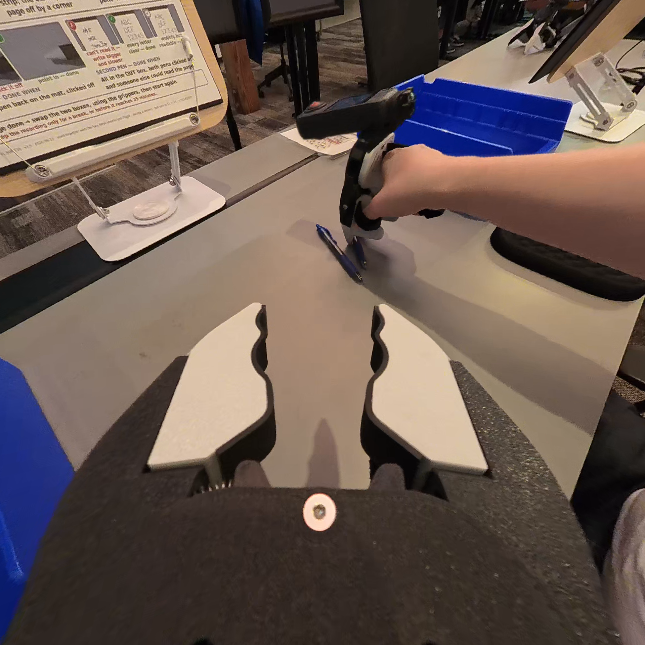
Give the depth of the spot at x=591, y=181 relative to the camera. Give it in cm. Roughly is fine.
Approximately 19 cm.
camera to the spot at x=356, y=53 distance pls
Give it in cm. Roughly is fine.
It's about 381 cm away.
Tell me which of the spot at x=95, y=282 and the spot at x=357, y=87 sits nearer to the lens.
The spot at x=95, y=282, by the look of it.
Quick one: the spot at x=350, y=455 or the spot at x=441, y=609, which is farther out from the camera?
That would be the spot at x=350, y=455.
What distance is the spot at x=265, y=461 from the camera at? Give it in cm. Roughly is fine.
That's 25 cm.
